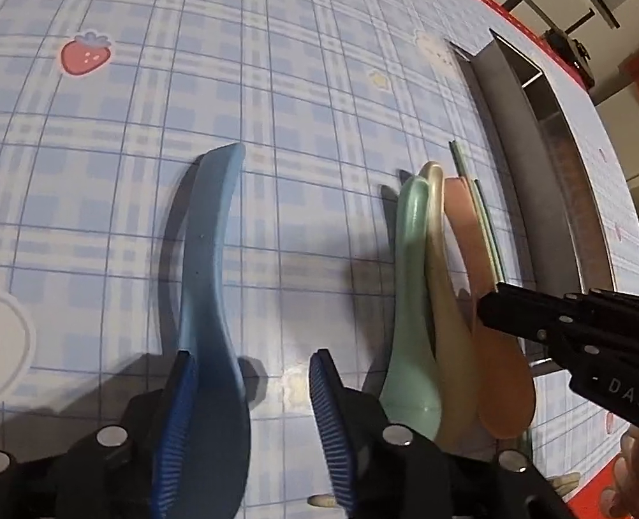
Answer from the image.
Which one's nearer, point x=564, y=404 or point x=289, y=324? Answer in a sentence.
Answer:
That's point x=289, y=324.
camera to point x=563, y=250 distance pls
No need to be exact. Tell me briefly.
Answer:
Looks like 0.24 m.
between point x=213, y=362 and point x=392, y=405 which is further from camera
Answer in a sentence.
Answer:
I think point x=392, y=405.
How far does point x=289, y=324 sit from point x=66, y=128? No need to be exact. Answer in a sentence.
Answer:
The distance is about 0.12 m.
Find the distance between point x=564, y=404 and point x=392, y=405. No need to be exact. Tell me briefly.
Answer:
Best guess: 0.20 m.
please estimate depth for point x=66, y=128
No need to be exact. Tell me briefly.
Answer:
Close to 0.13 m.
Give me the depth of point x=113, y=88. No need to be exact. Answer in a sentence.
Answer:
I'd estimate 0.14 m.
